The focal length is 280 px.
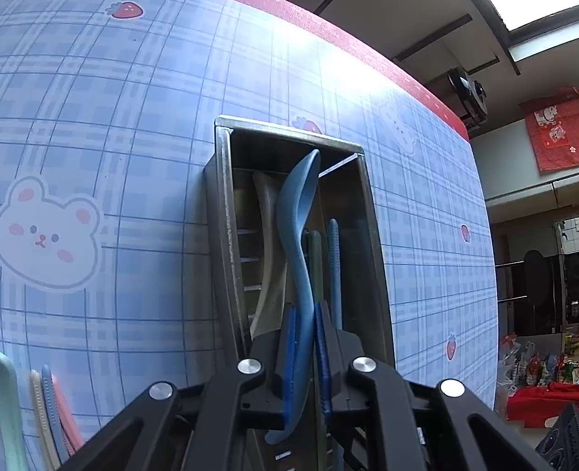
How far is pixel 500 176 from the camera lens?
130.1 cm

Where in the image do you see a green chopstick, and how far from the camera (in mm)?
(315, 264), 175 mm

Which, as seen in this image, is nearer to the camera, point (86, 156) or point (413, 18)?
point (86, 156)

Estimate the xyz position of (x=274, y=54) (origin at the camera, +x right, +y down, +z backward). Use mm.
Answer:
(-14, -153, -206)

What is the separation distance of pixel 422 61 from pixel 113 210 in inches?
56.92

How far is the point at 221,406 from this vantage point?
0.06 m

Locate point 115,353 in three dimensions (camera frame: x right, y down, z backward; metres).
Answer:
(-0.086, 0.056, -0.110)

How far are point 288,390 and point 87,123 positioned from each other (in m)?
0.16

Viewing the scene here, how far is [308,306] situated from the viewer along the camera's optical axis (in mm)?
118

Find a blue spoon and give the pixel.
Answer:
(299, 204)

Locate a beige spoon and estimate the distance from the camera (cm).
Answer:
[266,219], 15.4 cm

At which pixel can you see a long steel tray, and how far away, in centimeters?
[222,204], 11.6 centimeters

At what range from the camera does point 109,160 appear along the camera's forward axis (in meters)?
0.13

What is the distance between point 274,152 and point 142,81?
0.10m

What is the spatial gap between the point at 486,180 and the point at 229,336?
1.79 meters

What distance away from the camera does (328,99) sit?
0.23m

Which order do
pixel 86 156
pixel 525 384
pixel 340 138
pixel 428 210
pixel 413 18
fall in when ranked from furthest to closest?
pixel 525 384
pixel 413 18
pixel 428 210
pixel 340 138
pixel 86 156

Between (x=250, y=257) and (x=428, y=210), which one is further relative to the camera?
(x=428, y=210)

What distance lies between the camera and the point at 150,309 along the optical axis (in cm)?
12.6

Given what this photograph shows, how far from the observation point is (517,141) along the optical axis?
119.2 centimetres

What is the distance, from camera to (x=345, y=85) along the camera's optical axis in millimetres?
249

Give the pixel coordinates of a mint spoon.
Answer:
[6,407]
